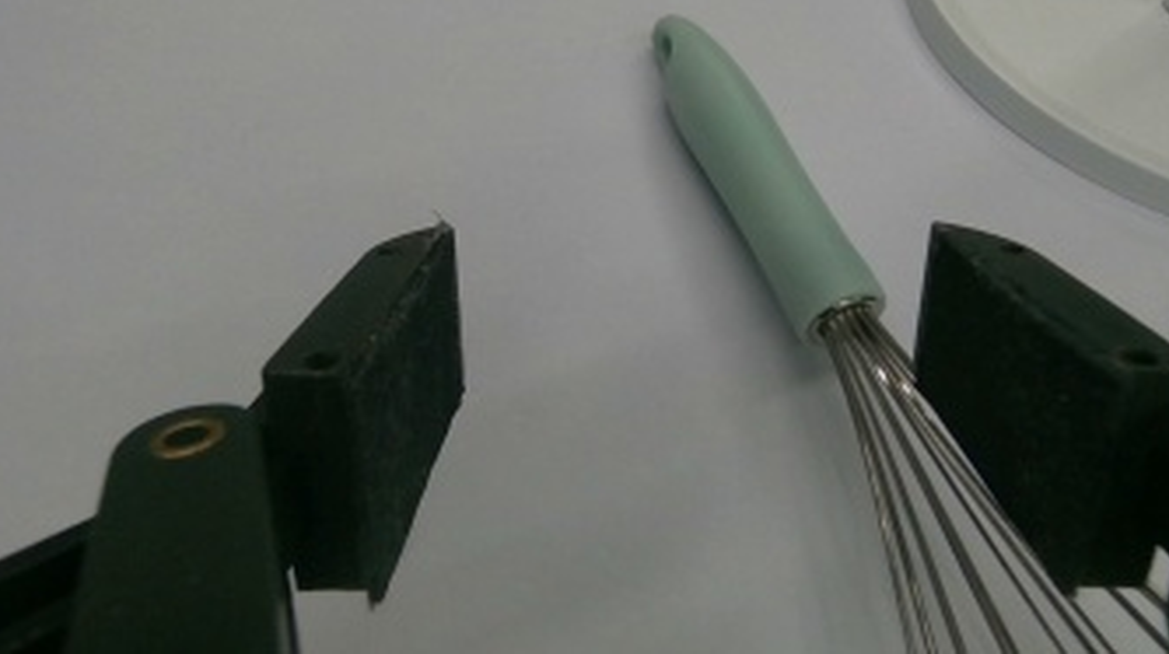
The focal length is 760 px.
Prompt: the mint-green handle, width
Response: about 0.021 meters

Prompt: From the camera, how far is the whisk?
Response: about 0.153 meters

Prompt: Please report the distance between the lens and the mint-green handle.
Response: about 0.174 meters

